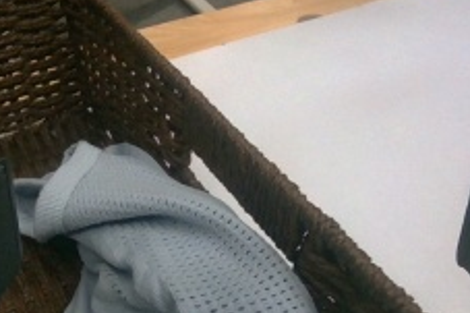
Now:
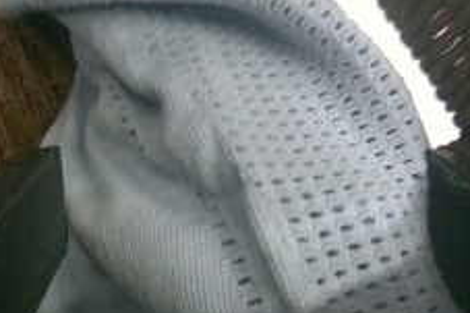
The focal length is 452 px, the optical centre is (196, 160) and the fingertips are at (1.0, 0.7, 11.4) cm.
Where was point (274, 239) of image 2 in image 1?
out of view
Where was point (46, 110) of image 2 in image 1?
[58, 303]
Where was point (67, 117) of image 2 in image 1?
[78, 296]
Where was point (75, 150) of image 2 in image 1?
[85, 312]
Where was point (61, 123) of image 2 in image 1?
[74, 302]
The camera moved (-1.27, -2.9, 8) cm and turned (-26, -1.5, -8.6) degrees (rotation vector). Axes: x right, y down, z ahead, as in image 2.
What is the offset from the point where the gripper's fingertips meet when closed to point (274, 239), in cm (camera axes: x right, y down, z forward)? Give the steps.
Same point in image 1: out of view, so can't triangulate
Estimated depth ≈ 7.8 cm
Right of the camera = (x − centre x) × depth ÷ focal length = (274 − 196) × 7.8 ÷ 452 = 1.3 cm
Down from the camera = (y − centre y) × depth ÷ focal length = (239 − 160) × 7.8 ÷ 452 = 1.4 cm
From the fingertips = (right, down, depth) − fingertips = (1.3, 1.4, 7.8) − (1.0, 0.7, 11.4) = (0.3, 0.7, -3.6) cm
Between the fingers? maybe
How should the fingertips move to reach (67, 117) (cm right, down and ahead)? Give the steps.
Same point in image 1: (78, 296)
Lens distortion: small
Corrected for the turn = (78, 296) rotated by (26, 1.5, 8.6) degrees = (90, 69)
Shift in y = 69 − 117 = -48 px
Pixels from centre = 69 − 160 = -91 px
Depth = (focal length × move down − pixels from centre × move ahead) ÷ shift = (452 × (-2.9) − (-91) × 8) ÷ (-48) = (-1310.8 − (-728)) ÷ (-48) = -582.8 ÷ (-48) = 12.1 cm
Right of the camera = (x − centre x) × depth ÷ focal length = (67 − 196) × 12.1 ÷ 452 = -3.5 cm
Down from the camera = (y − centre y) × depth ÷ focal length = (117 − 160) × 12.1 ÷ 452 = -1.2 cm
From the fingertips = (right, down, depth) − fingertips = (-3.5, -1.2, 12.1) − (1.0, 0.7, 11.4) = (-4.5, -1.9, 0.7) cm
Between the fingers? maybe
